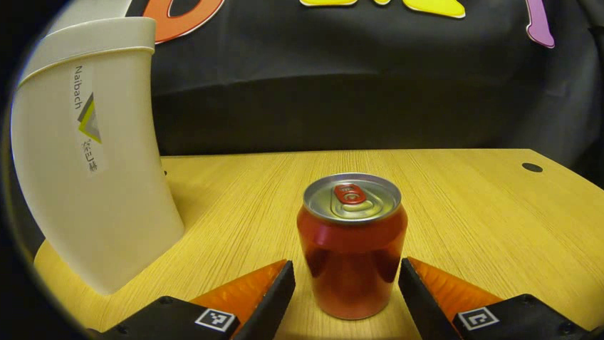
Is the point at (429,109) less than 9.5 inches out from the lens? no
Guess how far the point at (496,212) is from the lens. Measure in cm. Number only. 22.8
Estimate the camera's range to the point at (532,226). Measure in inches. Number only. 6.9
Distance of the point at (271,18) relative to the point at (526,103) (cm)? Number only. 66.7
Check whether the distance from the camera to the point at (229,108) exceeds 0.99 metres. no
